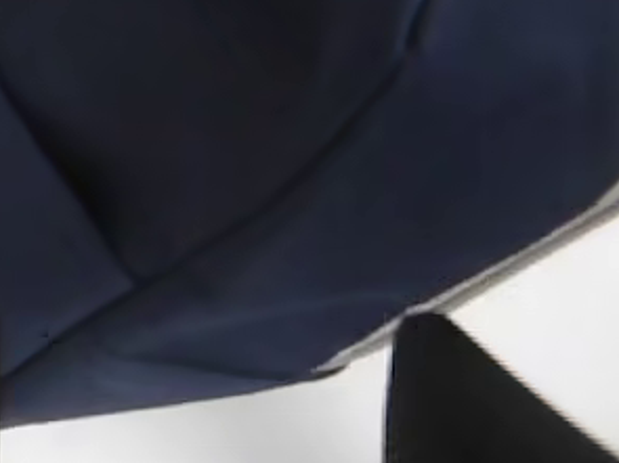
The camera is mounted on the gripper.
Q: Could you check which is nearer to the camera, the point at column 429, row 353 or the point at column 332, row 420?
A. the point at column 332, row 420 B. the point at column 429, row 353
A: B.
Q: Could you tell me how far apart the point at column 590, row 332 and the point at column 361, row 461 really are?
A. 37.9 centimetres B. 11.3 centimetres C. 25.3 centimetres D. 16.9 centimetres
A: B.
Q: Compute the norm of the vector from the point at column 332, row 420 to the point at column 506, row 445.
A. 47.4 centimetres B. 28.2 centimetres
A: B.
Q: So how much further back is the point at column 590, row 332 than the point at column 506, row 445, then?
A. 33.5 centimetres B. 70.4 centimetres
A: A.
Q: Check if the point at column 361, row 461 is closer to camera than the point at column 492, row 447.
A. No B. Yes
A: A.
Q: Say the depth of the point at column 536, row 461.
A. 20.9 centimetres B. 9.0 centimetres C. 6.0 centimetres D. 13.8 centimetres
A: B.
